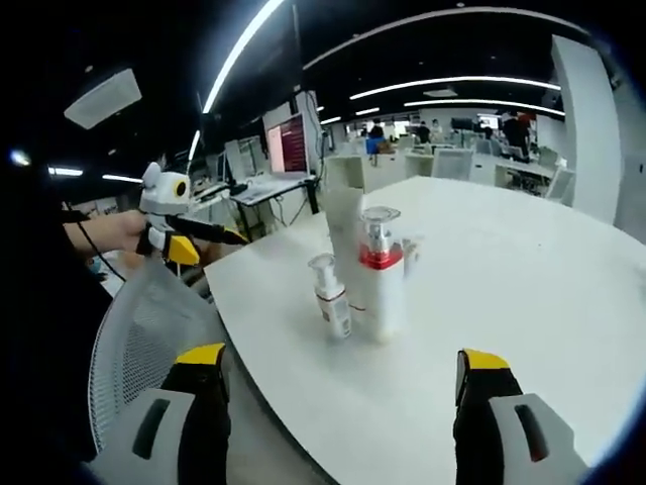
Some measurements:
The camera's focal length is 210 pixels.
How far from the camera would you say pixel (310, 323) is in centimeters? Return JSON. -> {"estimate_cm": 31.0}
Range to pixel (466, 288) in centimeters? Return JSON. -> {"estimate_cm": 31.0}
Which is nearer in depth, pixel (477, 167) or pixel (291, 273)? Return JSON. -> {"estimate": "pixel (291, 273)"}
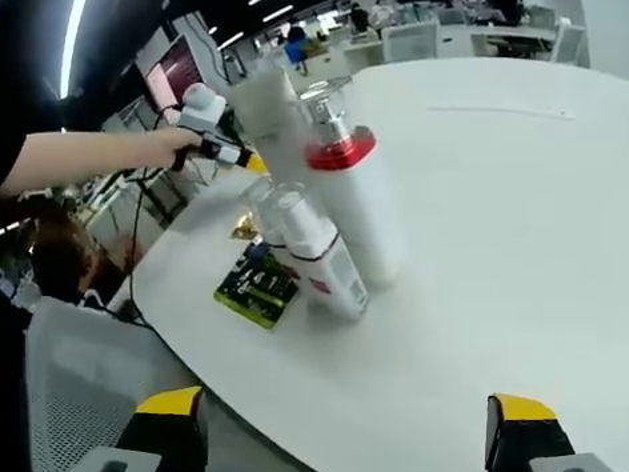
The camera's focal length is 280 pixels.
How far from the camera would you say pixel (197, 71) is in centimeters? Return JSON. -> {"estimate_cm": 57.1}
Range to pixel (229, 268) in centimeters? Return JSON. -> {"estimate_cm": 34.8}
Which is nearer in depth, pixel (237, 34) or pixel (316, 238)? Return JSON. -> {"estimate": "pixel (316, 238)"}
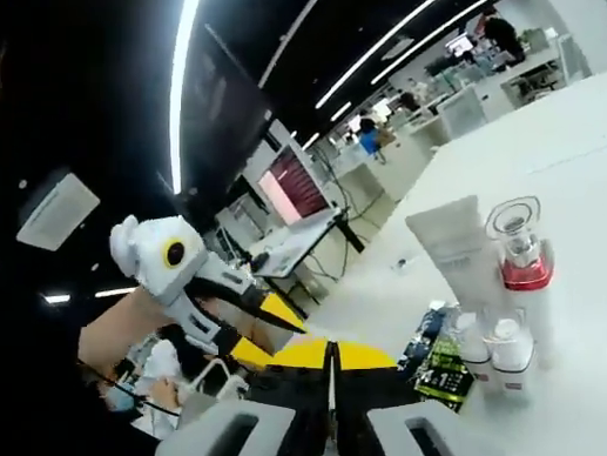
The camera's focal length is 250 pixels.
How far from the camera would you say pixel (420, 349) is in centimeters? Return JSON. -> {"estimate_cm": 26.4}
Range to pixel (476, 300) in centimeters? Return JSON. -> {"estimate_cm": 15.3}
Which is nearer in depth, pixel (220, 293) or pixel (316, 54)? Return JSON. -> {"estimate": "pixel (220, 293)"}
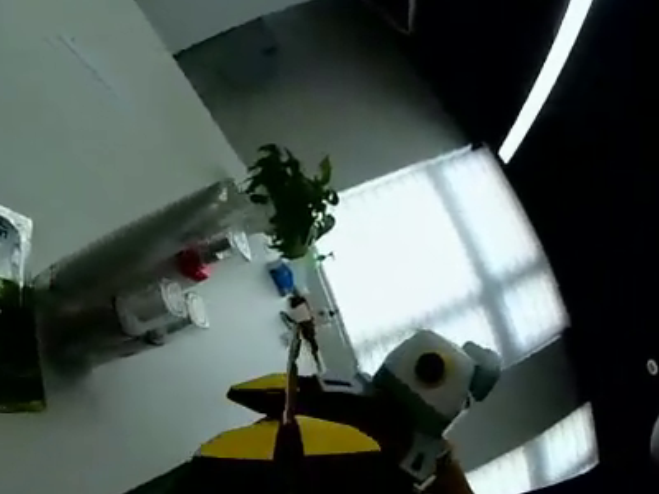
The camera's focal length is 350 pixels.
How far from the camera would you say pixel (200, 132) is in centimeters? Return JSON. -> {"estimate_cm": 102.8}
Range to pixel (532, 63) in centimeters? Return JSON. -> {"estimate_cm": 200.8}
